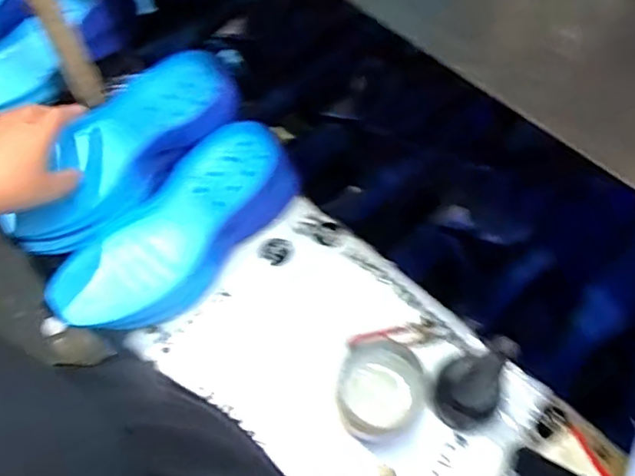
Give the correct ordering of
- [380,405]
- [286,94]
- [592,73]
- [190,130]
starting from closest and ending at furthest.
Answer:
[592,73] → [380,405] → [190,130] → [286,94]

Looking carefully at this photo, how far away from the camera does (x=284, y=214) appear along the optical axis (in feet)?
2.15

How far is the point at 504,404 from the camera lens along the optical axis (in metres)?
0.56

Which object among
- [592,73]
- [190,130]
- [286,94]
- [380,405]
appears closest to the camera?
[592,73]

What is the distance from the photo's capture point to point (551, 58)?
0.928 feet

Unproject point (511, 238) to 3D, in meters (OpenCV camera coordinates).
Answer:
(0.220, 0.000, 0.667)

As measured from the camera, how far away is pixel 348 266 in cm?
62.5

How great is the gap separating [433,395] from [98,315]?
32.4 centimetres

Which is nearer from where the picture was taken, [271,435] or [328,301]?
[271,435]

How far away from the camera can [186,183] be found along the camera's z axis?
607 mm

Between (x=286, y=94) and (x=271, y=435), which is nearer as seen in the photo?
(x=271, y=435)

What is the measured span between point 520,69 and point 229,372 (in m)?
0.40

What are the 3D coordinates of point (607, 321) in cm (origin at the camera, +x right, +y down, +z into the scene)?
(34.2, 9.8, 69.4)

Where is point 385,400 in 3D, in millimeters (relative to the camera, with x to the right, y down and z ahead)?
(61, 147, 534)

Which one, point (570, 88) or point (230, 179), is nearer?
point (570, 88)

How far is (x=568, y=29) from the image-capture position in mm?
266

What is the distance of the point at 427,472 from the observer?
0.54 metres

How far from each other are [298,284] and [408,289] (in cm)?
11.6

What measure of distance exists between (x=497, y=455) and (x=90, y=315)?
40.1 cm

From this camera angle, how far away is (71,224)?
58.9 centimetres

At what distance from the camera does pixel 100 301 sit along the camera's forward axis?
0.56m

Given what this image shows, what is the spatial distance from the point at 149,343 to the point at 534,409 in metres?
0.38

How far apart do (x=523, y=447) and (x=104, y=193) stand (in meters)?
0.47
